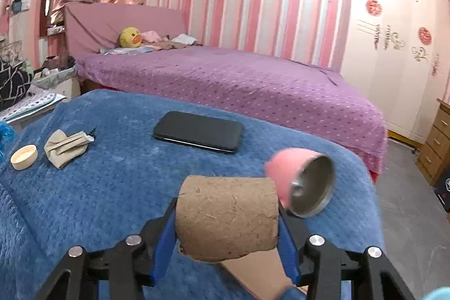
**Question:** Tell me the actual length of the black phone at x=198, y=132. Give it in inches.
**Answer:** 6.1 in.

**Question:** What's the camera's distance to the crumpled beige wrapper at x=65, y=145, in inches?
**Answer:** 10.4 in.

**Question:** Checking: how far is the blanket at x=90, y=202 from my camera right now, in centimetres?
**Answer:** 21.0 cm.

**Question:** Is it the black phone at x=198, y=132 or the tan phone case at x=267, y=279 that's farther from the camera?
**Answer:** The black phone.

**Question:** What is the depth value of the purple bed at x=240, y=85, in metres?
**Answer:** 0.930 m.

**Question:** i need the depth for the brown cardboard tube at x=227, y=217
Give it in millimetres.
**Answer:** 98 mm.

